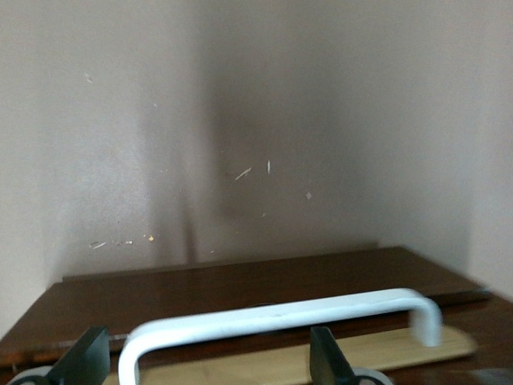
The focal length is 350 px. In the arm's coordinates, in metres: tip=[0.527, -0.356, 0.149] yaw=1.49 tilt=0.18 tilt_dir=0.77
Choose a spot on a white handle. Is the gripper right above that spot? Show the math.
White handle: pixel (196, 328)
Where the gripper would land: (210, 336)
Gap right in the picture ≈ -0.006 m
Gap up in the picture ≈ 0.005 m
Picture right, in the arm's axes = (cos(yaw), sin(yaw)) = (cos(1.49), sin(1.49)) = (0.081, 0.997)
Picture up, in the arm's axes = (-sin(yaw), cos(yaw)) = (-0.997, 0.081)
Move = gap right · picture right + gap up · picture up = -0.006 · (0.081, 0.997) + 0.005 · (-0.997, 0.081) = (-0.005, -0.006) m
Goal = tip + move = (0.527, -0.356) + (-0.005, -0.006) = (0.522, -0.362) m
Distance to move = √((-0.005)² + (-0.006)²) = 0.008 m
Lined up (within 0.02 m)? 0.008 < 0.02, so yes
